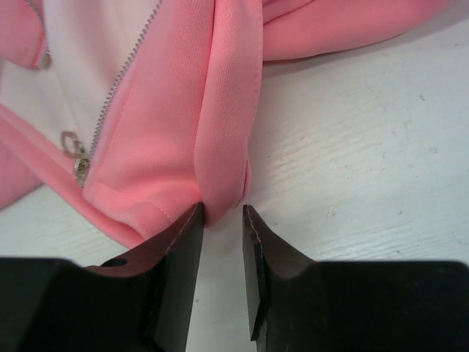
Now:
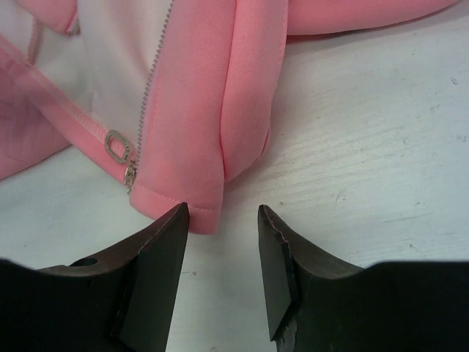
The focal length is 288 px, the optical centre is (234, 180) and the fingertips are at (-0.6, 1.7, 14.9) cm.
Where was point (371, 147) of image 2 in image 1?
[354, 164]
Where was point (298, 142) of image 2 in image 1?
[285, 163]
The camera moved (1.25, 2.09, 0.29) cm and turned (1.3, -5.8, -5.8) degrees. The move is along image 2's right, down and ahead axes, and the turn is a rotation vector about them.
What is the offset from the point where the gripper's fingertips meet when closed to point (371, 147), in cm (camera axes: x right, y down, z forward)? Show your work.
Same point in image 1: (354, 164)
Lens distortion: small
With the camera's turn undone = (354, 164) rotated by (-1.3, 5.8, 5.8) degrees = (390, 184)
Disparity in y = 184 - 147 = 37 px
Pixels from centre = 184 - 180 = 4 px
Depth = (focal length · move down - pixels from centre · move ahead) / disparity = (288 · 2.09 - 4 · 0.29) / 37 = (601.92 - 1.16) / 37 = 600.76 / 37 = 16.2 cm
Right of the camera = (x - centre x) · depth / focal length = (371 - 234) · 16.2 / 288 = 7.7 cm
Down from the camera = (y - centre y) · depth / focal length = (147 - 180) · 16.2 / 288 = -1.9 cm
Offset = (right, down, depth) - fingertips = (7.7, -1.9, 16.2) - (-0.6, 1.7, 14.9) = (8.3, -3.6, 1.3) cm
Between the fingers? no
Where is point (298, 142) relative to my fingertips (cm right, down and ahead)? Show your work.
Same point in image 1: (285, 163)
Lens distortion: small
With the camera's turn undone = (285, 163) rotated by (-1.3, 5.8, 5.8) degrees = (317, 176)
Disparity in y = 176 - 142 = 34 px
Pixels from centre = 176 - 180 = -4 px
Depth = (focal length · move down - pixels from centre · move ahead) / disparity = (288 · 2.09 - (-4) · 0.29) / 34 = (601.92 - (-1.16)) / 34 = 603.08 / 34 = 17.7 cm
Right of the camera = (x - centre x) · depth / focal length = (298 - 234) · 17.7 / 288 = 3.9 cm
Down from the camera = (y - centre y) · depth / focal length = (142 - 180) · 17.7 / 288 = -2.3 cm
Offset = (right, down, depth) - fingertips = (3.9, -2.3, 17.7) - (-0.6, 1.7, 14.9) = (4.5, -4.0, 2.8) cm
Between the fingers? no
